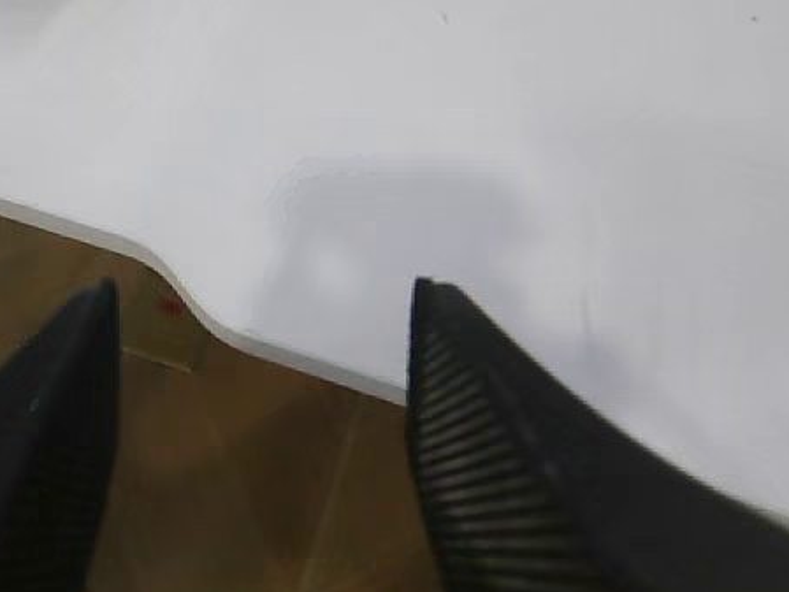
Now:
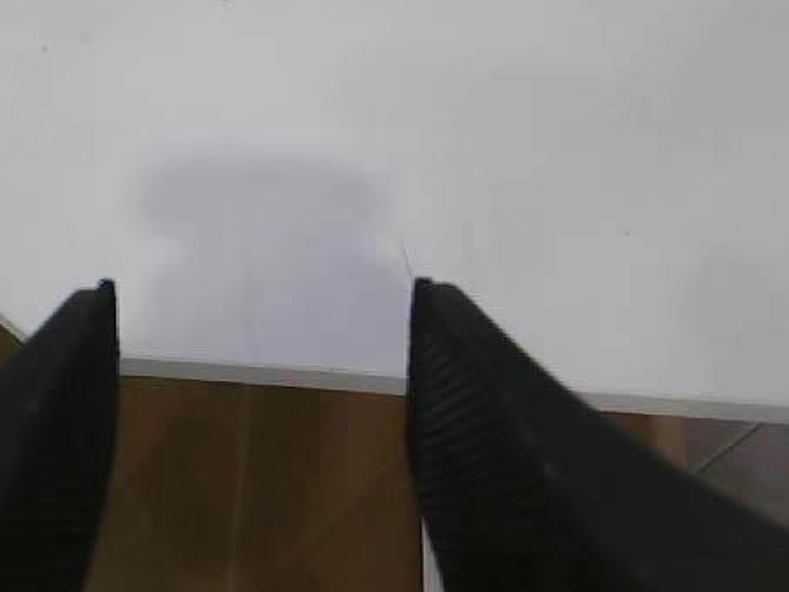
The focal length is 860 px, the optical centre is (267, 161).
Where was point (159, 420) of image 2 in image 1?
[271, 406]
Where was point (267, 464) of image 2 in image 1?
[367, 478]
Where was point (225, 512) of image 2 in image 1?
[316, 512]
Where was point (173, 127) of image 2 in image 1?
[367, 135]
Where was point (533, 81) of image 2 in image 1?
[758, 168]
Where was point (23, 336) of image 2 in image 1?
[190, 302]
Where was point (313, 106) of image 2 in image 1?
[513, 144]
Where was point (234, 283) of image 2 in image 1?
[398, 303]
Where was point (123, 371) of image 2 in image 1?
[274, 360]
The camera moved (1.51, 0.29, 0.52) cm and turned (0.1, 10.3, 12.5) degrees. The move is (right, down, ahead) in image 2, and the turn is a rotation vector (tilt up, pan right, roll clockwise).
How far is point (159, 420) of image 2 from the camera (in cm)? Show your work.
In image 1: (271, 406)
Lens distortion: small
Corrected for the turn = (271, 406) rotated by (-0.1, -10.3, -12.5) degrees = (170, 420)
Disparity in x = 170 - 159 = 11 px
Pixels from centre = 170 - 267 = -97 px
Depth = (focal length * move right - pixels from centre * move ahead) / disparity = (860 * 1.51 - (-97) * 0.52) / 11 = (1298.6 - (-50.44)) / 11 = 1349.04 / 11 = 122.6 cm
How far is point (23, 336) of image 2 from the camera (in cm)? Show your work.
In image 1: (190, 302)
Lens distortion: small
Corrected for the turn = (190, 302) rotated by (-0.1, -10.3, -12.5) degrees = (65, 339)
Disparity in x = 65 - 23 = 42 px
Pixels from centre = 65 - 267 = -202 px
Depth = (focal length * move right - pixels from centre * move ahead) / disparity = (860 * 1.51 - (-202) * 0.52) / 42 = (1298.6 - (-105.04)) / 42 = 1403.64 / 42 = 33.4 cm
